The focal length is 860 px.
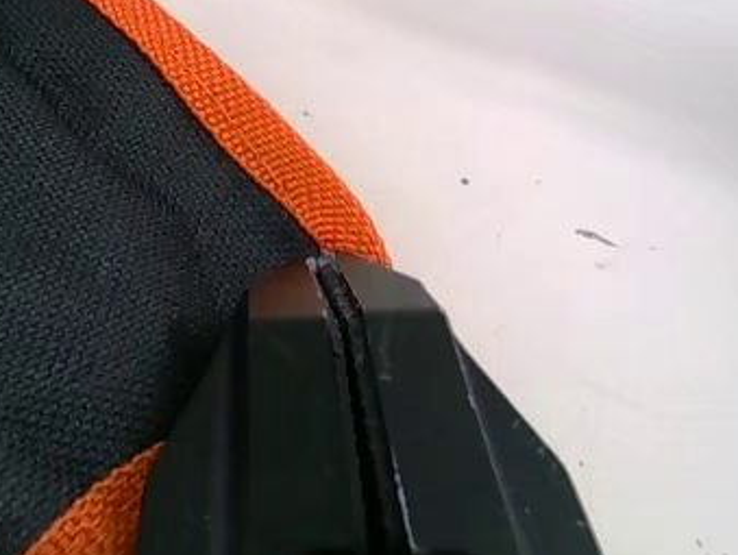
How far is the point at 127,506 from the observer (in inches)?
3.00

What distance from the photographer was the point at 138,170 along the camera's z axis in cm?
10.5

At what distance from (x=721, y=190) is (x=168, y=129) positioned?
0.296 feet

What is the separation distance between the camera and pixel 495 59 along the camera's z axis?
151 millimetres

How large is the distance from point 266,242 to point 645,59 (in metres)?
0.09

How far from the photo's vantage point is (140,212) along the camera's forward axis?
0.10m

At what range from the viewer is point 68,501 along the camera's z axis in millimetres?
76

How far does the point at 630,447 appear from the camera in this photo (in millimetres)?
113

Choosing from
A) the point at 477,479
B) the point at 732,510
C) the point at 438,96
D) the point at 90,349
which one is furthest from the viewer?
the point at 438,96

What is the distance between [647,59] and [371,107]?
0.06 metres

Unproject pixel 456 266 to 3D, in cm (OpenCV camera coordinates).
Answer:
(1.2, -0.2, 12.3)

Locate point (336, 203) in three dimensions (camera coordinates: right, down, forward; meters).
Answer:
(-0.004, -0.010, 0.110)

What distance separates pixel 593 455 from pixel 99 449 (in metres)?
0.06

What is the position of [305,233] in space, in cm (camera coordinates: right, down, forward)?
(-0.8, -0.6, 10.7)

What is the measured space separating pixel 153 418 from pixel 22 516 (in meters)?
0.01

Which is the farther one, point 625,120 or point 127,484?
point 625,120

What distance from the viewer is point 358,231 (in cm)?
10.9

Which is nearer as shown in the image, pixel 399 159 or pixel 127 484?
pixel 127 484

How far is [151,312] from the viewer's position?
92 mm

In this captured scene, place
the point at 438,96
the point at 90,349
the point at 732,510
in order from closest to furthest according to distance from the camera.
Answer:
the point at 90,349 → the point at 732,510 → the point at 438,96

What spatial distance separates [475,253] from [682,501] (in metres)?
0.04

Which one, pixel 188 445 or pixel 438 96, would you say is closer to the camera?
pixel 188 445

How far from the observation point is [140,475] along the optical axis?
0.257ft
